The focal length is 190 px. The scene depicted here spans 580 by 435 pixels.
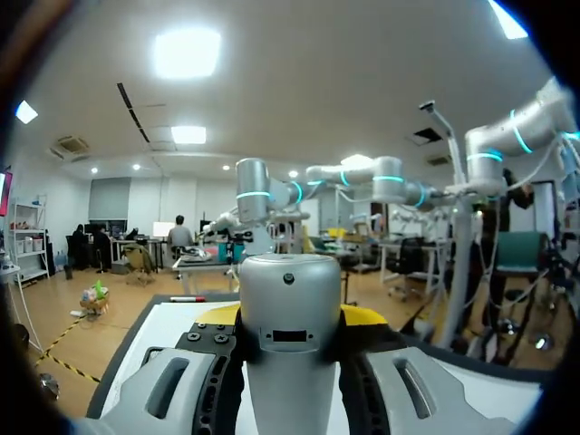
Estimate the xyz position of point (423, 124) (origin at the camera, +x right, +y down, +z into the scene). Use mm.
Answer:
(2005, -1555, 2191)

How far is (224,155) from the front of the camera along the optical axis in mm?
3646

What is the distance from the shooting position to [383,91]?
1708mm

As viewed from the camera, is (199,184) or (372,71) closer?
(372,71)

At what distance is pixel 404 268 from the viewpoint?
2438mm

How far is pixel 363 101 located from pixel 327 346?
104.52 inches

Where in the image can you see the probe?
[290, 344]

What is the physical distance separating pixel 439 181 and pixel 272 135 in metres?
4.011

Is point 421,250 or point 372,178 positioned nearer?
point 372,178

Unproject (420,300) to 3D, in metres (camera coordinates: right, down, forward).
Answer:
(1.751, 1.056, 2.097)

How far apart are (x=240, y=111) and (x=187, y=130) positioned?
3.357 feet

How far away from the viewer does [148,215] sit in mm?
3837

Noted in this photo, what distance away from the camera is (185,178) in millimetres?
4314

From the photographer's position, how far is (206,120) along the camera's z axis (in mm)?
2357

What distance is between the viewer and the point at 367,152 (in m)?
3.611

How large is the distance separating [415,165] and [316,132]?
2809 mm

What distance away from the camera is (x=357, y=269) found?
164.58 inches
